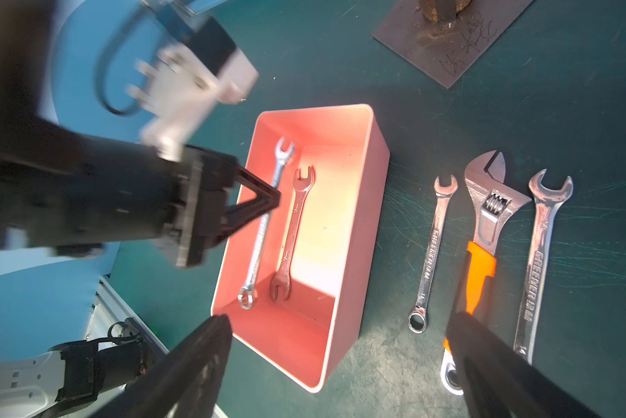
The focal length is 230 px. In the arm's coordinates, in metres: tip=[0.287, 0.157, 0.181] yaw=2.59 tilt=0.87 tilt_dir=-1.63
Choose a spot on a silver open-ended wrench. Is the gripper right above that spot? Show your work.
Silver open-ended wrench: pixel (550, 199)
Going straight down, the gripper lands at: (415, 298)
Error right in the image ≈ 0.120 m
Error up in the image ≈ 0.081 m
Image right, in the arm's axes = (cos(yaw), sin(yaw)) = (cos(2.59), sin(2.59)) = (-0.852, 0.524)
Image up, in the arm's axes = (-sin(yaw), cos(yaw)) = (-0.524, -0.852)
Move = error right * image right + error up * image up = 0.120 * (-0.852, 0.524) + 0.081 * (-0.524, -0.852) = (-0.145, -0.006) m
Goal = tip + move = (0.287, 0.157) + (-0.145, -0.006) = (0.142, 0.151) m
Length of the move = sqrt((-0.145)^2 + (-0.006)^2) = 0.145 m
Lined up (within 0.02 m)? 0.145 >= 0.02, so no
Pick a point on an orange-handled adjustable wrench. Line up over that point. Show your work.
Orange-handled adjustable wrench: pixel (497, 201)
Going straight down, the gripper lands at: (415, 298)
Error right in the image ≈ 0.081 m
Error up in the image ≈ 0.084 m
Image right, in the arm's axes = (cos(yaw), sin(yaw)) = (cos(2.59), sin(2.59)) = (-0.852, 0.524)
Image up, in the arm's axes = (-sin(yaw), cos(yaw)) = (-0.524, -0.852)
Move = error right * image right + error up * image up = 0.081 * (-0.852, 0.524) + 0.084 * (-0.524, -0.852) = (-0.113, -0.029) m
Goal = tip + move = (0.287, 0.157) + (-0.113, -0.029) = (0.174, 0.128) m
Length of the move = sqrt((-0.113)^2 + (-0.029)^2) = 0.117 m
Lined up to begin with (within 0.02 m)? 0.117 >= 0.02, so no
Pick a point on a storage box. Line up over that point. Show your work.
Storage box: pixel (302, 331)
Going straight down, the gripper lands at: (415, 298)
Error right in the image ≈ -0.125 m
Error up in the image ≈ -0.038 m
Image right, in the arm's axes = (cos(yaw), sin(yaw)) = (cos(2.59), sin(2.59)) = (-0.852, 0.524)
Image up, in the arm's axes = (-sin(yaw), cos(yaw)) = (-0.524, -0.852)
Move = error right * image right + error up * image up = -0.125 * (-0.852, 0.524) + (-0.038) * (-0.524, -0.852) = (0.126, -0.033) m
Goal = tip + move = (0.287, 0.157) + (0.126, -0.033) = (0.413, 0.124) m
Length of the move = sqrt(0.126^2 + (-0.033)^2) = 0.130 m
Lined up to begin with (within 0.02 m)? 0.130 >= 0.02, so no
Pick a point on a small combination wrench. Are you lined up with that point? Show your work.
Small combination wrench: pixel (443, 192)
Going straight down, the gripper lands at: (415, 298)
Error right in the image ≈ 0.037 m
Error up in the image ≈ 0.099 m
Image right, in the arm's axes = (cos(yaw), sin(yaw)) = (cos(2.59), sin(2.59)) = (-0.852, 0.524)
Image up, in the arm's axes = (-sin(yaw), cos(yaw)) = (-0.524, -0.852)
Move = error right * image right + error up * image up = 0.037 * (-0.852, 0.524) + 0.099 * (-0.524, -0.852) = (-0.083, -0.065) m
Goal = tip + move = (0.287, 0.157) + (-0.083, -0.065) = (0.204, 0.092) m
Length of the move = sqrt((-0.083)^2 + (-0.065)^2) = 0.105 m
Lined up (within 0.02 m)? 0.105 >= 0.02, so no
